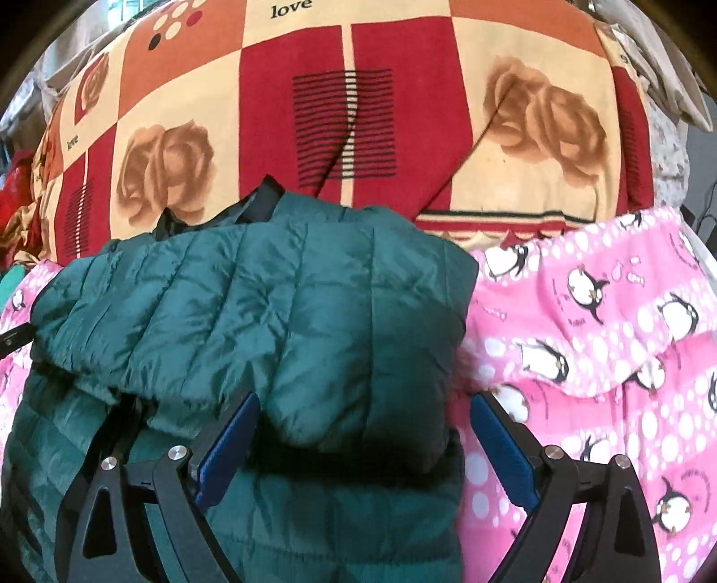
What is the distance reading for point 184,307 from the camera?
5.79 inches

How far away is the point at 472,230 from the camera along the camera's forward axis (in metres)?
0.266

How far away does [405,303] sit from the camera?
6.49 inches

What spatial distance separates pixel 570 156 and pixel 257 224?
36.4 cm

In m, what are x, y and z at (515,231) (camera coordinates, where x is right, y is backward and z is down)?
(0.168, -0.259, -0.095)

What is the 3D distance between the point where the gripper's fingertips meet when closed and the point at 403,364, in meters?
0.025

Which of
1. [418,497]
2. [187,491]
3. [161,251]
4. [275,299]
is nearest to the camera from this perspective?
[187,491]

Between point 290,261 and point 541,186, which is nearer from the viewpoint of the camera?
point 290,261

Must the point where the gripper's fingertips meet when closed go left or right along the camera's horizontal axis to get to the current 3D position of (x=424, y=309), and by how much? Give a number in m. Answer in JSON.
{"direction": "right", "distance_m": 0.037}

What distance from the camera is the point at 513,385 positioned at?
0.633 ft

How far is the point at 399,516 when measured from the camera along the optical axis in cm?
11.1

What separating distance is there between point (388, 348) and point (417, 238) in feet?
0.331

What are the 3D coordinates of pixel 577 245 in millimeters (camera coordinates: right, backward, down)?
(221, -212, -74)

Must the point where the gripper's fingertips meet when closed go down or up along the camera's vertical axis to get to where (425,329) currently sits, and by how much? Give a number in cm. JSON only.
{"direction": "up", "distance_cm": 3.0}

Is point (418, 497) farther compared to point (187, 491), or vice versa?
point (418, 497)

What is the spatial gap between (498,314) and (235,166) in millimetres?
318

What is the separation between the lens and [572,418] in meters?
0.171

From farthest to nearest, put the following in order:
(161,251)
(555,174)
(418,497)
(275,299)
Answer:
1. (555,174)
2. (161,251)
3. (275,299)
4. (418,497)

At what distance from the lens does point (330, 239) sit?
194mm

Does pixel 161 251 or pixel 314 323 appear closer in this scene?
pixel 314 323

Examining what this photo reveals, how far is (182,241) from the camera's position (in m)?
0.195

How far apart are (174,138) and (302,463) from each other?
0.390 metres

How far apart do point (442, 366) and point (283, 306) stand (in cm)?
9.9

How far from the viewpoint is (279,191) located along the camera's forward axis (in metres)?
0.249

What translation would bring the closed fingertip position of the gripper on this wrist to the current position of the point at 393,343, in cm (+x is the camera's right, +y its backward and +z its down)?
(1.6, -1.3, -2.3)

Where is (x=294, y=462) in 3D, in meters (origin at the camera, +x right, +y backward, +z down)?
(-0.036, -0.129, 0.076)

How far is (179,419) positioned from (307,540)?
0.107 m
